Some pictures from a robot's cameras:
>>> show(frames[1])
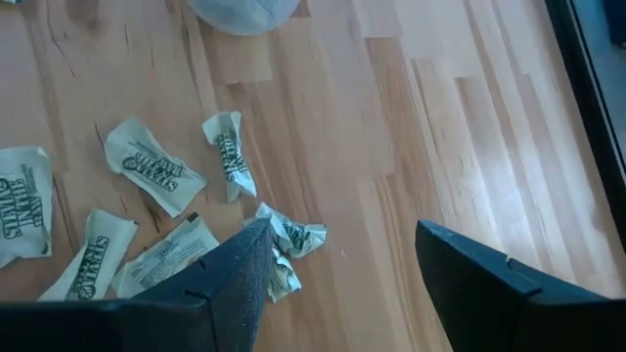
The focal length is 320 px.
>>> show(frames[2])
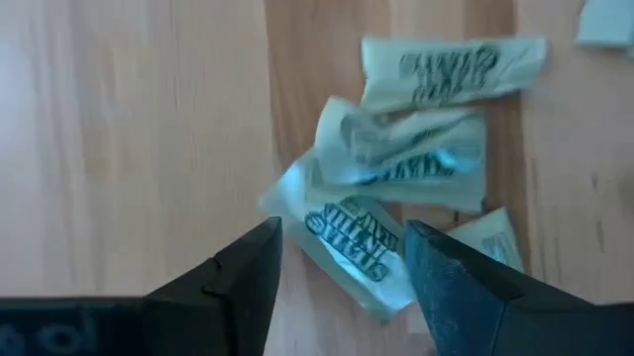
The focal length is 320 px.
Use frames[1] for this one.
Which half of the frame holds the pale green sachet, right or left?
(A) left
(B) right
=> (A) left
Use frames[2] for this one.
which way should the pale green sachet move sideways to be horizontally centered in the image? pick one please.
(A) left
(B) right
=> (A) left
